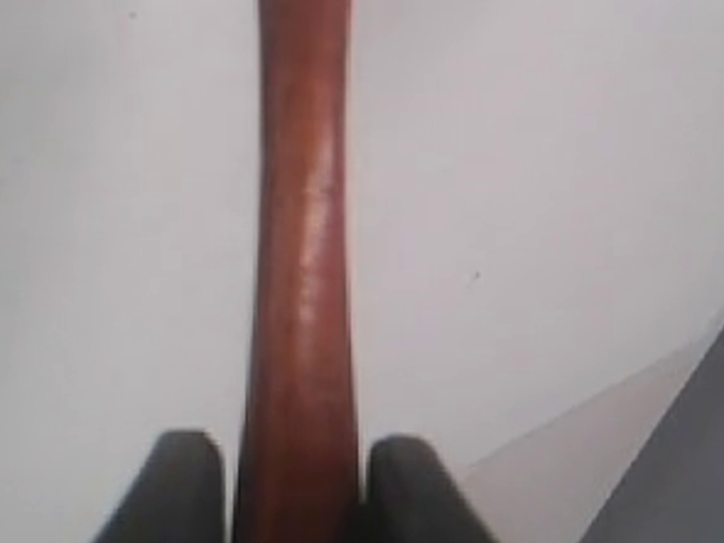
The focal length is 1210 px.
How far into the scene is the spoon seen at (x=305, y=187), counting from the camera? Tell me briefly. The spoon seen at (x=305, y=187) appears at a camera distance of 10.5 centimeters.
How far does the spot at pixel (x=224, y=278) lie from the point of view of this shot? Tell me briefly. From where the picture was taken, the spot at pixel (x=224, y=278) is about 35.6 centimeters away.
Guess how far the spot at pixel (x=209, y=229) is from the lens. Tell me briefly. The z-distance from the camera to the spot at pixel (x=209, y=229) is 33.6 centimeters.
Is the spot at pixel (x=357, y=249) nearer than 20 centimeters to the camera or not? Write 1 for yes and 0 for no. 0
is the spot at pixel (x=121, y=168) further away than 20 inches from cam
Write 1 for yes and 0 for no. 0
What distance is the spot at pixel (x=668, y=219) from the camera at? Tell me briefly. From where the picture was taken, the spot at pixel (x=668, y=219) is about 54.1 centimeters away.
